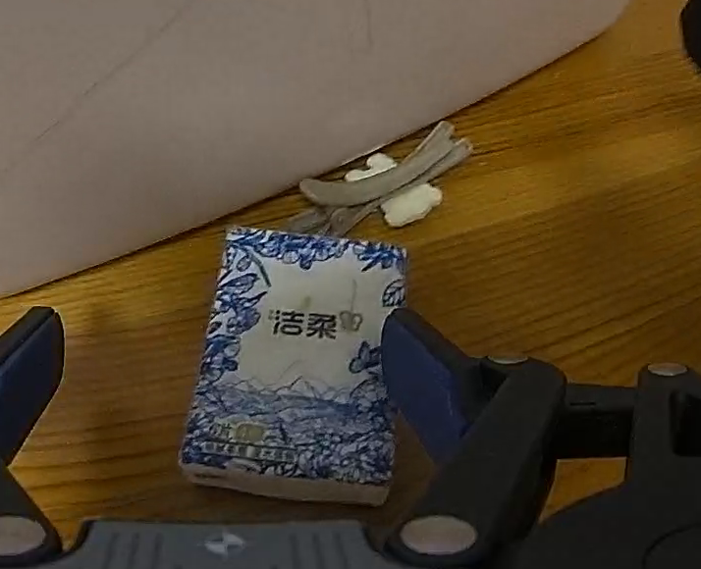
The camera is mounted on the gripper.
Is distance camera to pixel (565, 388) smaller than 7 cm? No.
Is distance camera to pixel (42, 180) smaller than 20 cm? Yes.
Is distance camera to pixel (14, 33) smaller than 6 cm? No.
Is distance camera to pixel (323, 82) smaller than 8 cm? No.
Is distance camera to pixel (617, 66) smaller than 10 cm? No.
